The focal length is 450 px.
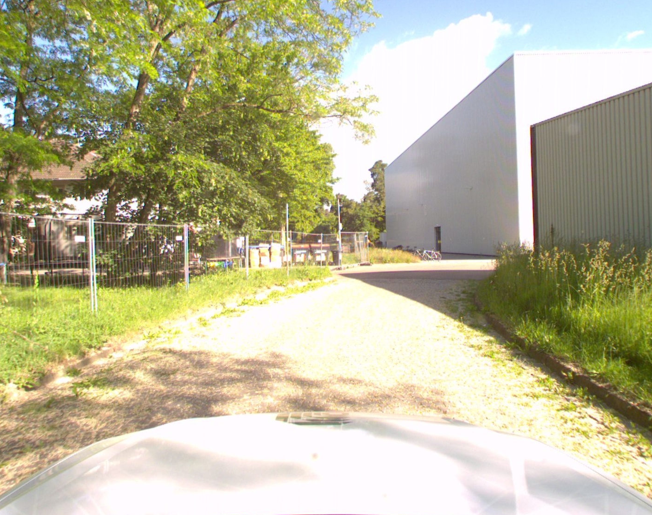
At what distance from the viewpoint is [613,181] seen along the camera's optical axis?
13.1m

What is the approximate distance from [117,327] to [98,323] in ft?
0.93

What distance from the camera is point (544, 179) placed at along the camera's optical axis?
16.7 metres

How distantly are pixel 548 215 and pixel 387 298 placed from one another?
27.7 ft

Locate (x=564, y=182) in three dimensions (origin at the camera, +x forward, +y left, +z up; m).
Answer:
(15.47, -7.98, 2.51)

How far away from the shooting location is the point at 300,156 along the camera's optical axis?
2482 centimetres

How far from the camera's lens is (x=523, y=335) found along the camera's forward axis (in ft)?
21.5

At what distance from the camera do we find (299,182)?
26.9m

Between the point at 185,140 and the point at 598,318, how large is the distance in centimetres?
1106

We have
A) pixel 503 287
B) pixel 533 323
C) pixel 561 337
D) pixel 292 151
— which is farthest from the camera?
pixel 292 151

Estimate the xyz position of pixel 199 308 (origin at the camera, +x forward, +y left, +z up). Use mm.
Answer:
(10104, 2916, -1129)

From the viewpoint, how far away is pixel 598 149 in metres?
13.7

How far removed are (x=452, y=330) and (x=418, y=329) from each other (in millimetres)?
583

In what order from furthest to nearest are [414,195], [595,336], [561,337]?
[414,195] → [561,337] → [595,336]

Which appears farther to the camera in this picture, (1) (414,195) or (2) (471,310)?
(1) (414,195)

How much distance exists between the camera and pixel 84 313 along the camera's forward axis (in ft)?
24.1

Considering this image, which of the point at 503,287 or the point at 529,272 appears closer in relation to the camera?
the point at 529,272

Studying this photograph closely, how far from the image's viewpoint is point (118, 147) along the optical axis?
12349 millimetres

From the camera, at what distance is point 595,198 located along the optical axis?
550 inches

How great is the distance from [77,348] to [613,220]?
13.8 m

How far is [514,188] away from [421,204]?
24124 millimetres

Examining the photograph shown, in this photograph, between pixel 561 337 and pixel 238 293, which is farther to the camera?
pixel 238 293

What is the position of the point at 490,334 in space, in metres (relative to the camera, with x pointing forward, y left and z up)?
(7.62, -2.69, -1.25)
